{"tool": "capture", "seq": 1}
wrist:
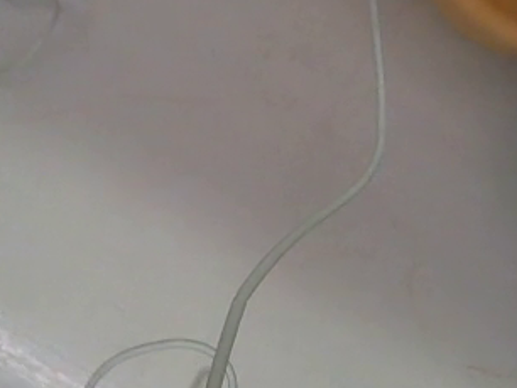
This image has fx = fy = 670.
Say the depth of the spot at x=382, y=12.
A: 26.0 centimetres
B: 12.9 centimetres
A

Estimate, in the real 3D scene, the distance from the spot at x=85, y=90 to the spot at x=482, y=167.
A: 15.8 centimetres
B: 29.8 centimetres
A

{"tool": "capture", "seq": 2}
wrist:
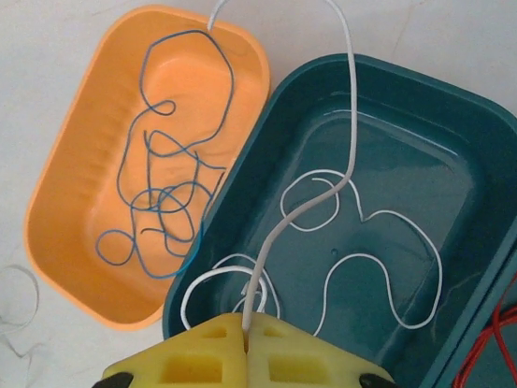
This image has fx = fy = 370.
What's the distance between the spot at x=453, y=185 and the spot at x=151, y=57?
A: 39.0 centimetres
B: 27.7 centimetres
B

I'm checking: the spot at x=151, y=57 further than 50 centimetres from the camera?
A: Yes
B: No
B

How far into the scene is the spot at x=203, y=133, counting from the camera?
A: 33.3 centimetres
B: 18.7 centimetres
A

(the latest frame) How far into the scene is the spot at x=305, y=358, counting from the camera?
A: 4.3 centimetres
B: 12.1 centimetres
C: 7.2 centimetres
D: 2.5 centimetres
C

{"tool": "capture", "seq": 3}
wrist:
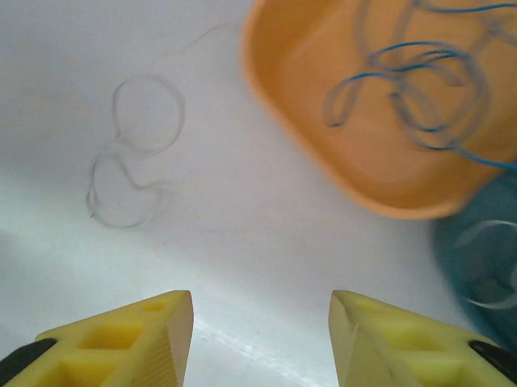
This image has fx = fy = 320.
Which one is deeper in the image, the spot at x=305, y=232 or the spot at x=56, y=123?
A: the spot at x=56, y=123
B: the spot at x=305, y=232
A

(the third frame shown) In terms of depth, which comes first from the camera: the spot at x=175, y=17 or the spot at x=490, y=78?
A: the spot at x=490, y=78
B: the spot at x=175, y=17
A

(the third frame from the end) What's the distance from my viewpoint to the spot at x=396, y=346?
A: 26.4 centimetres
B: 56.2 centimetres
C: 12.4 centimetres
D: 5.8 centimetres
A

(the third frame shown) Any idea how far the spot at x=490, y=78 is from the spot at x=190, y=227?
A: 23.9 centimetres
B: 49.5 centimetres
A

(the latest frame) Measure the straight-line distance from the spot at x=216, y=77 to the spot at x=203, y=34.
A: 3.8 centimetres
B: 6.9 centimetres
A

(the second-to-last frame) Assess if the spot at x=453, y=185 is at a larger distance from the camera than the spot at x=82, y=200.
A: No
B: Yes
A

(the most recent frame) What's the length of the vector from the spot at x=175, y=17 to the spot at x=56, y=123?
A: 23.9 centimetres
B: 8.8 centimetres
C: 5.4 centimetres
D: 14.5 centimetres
D

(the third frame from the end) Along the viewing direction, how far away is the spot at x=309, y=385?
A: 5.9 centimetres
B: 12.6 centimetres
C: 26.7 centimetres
C

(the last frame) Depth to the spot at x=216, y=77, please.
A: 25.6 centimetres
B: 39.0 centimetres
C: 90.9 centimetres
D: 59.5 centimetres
A

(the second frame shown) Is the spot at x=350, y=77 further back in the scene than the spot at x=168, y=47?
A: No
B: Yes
A

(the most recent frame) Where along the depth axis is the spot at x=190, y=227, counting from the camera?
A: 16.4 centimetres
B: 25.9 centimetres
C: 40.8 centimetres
B

